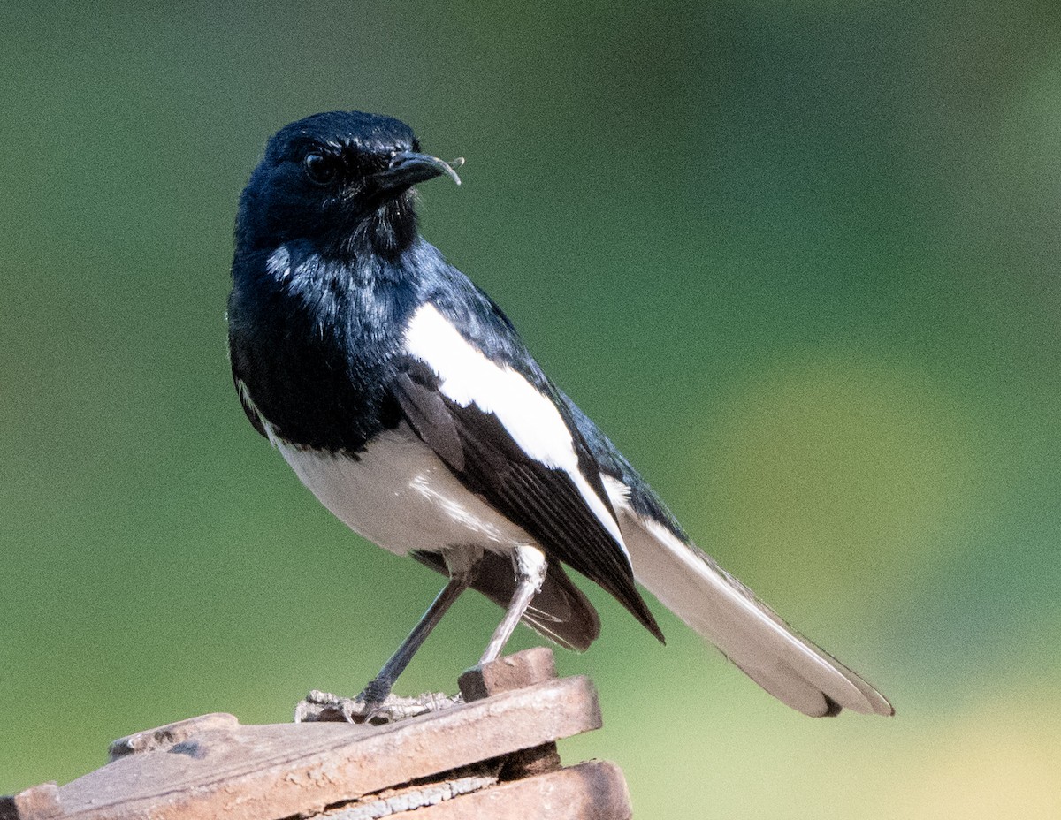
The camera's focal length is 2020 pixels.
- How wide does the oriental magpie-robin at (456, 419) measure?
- 0.052 m
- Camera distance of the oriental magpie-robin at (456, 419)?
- 0.418 m
